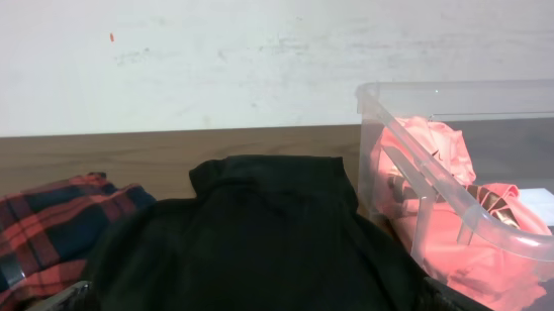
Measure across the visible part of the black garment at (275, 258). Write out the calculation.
True size ~ 26.8 cm
Opposite edges: (90, 258), (410, 258)
Apparent size = 410 - 90 = 320 px
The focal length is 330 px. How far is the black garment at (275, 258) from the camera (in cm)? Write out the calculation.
Distance from the camera = focal length * true size / apparent size = 330 * 26.8 / 320 = 27.6 cm
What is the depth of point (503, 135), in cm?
40.9
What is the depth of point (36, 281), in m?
0.26
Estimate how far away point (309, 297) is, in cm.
25.6
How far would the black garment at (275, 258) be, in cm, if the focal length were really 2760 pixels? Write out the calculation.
Distance from the camera = focal length * true size / apparent size = 2760 * 26.8 / 320 = 231.2 cm
